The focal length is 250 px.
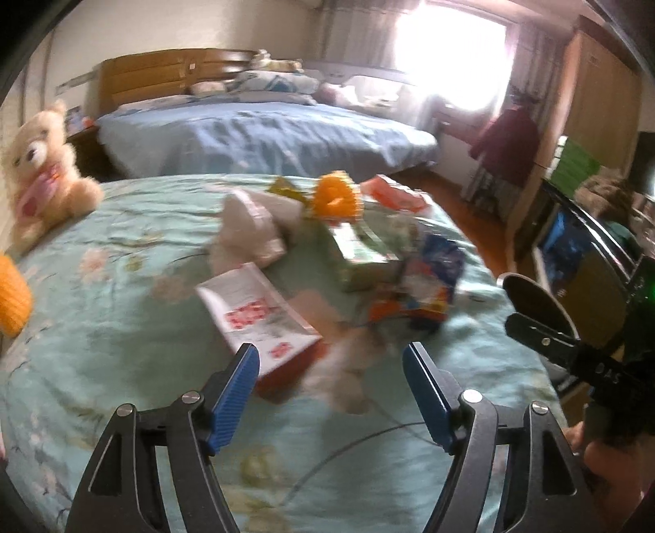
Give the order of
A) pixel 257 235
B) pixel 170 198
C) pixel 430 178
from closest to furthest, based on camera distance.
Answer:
pixel 257 235, pixel 170 198, pixel 430 178

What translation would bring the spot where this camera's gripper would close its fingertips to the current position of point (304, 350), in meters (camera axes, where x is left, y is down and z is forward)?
(0.016, 0.006, 0.019)

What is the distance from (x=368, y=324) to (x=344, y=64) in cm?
236.9

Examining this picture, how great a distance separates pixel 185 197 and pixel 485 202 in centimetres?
252.2

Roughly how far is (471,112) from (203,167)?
8.446 feet

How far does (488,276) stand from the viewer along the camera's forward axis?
0.30 m

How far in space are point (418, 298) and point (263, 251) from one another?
128 millimetres

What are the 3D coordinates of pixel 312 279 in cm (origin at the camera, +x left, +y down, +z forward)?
(1.8, -0.3, 23.4)

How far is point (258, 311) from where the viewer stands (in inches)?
6.37

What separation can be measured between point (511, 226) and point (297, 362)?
2200mm

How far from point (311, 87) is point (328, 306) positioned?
1.90 metres

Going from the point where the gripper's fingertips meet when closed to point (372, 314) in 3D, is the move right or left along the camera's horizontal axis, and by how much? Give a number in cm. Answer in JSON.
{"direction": "right", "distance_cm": 3.4}

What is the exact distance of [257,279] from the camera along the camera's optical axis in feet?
0.59

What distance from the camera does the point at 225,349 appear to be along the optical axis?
165mm

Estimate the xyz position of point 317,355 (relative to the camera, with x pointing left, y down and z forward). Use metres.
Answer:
(0.010, 0.052, 0.178)

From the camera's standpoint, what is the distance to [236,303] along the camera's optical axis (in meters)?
0.16

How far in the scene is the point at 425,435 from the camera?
0.466 feet

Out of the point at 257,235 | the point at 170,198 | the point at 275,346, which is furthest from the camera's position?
the point at 170,198

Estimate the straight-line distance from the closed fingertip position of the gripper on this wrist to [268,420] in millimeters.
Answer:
63

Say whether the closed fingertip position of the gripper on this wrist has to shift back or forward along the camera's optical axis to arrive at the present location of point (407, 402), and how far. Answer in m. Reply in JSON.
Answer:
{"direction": "forward", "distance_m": 0.030}

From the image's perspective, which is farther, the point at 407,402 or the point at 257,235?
the point at 257,235

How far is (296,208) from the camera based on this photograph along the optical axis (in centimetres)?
23.7

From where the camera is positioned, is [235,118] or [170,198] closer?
[170,198]

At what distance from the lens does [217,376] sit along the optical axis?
84 millimetres

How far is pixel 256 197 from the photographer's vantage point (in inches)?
9.20

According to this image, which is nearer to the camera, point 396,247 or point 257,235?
point 257,235

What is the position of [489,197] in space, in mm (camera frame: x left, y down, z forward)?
(-1520, -814, 2004)
